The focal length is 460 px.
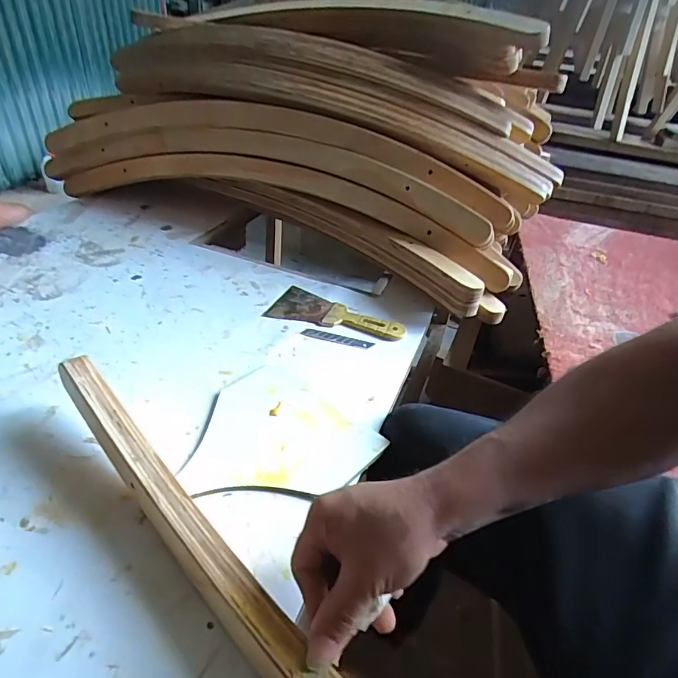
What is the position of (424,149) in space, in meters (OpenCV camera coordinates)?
(0.140, -0.311, 0.747)

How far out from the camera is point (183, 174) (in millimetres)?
905

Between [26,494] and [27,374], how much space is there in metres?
0.17

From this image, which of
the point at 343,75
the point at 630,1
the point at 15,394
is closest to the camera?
the point at 15,394

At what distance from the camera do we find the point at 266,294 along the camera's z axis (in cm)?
71.8

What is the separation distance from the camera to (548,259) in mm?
1126

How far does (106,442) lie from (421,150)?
0.63 meters

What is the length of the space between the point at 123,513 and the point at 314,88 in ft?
2.32

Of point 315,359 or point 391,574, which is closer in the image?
point 391,574

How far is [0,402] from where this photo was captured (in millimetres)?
486

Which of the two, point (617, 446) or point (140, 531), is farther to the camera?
point (140, 531)

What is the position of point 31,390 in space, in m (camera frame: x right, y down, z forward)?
(-0.336, 0.056, 0.498)

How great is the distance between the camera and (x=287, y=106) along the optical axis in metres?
0.78

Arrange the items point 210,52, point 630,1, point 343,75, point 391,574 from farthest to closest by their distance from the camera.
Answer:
1. point 630,1
2. point 210,52
3. point 343,75
4. point 391,574

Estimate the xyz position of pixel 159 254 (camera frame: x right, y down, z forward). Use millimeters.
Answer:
(-312, -148, 795)

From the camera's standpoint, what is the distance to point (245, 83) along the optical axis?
80.7 centimetres

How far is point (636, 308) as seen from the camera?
0.98 m

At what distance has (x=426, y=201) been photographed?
732mm

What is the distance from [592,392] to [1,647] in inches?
17.30

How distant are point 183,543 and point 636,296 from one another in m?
1.07

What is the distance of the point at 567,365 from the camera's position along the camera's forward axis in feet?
2.54

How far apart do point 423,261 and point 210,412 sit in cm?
38.7

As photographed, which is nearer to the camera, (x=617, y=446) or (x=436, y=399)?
(x=617, y=446)
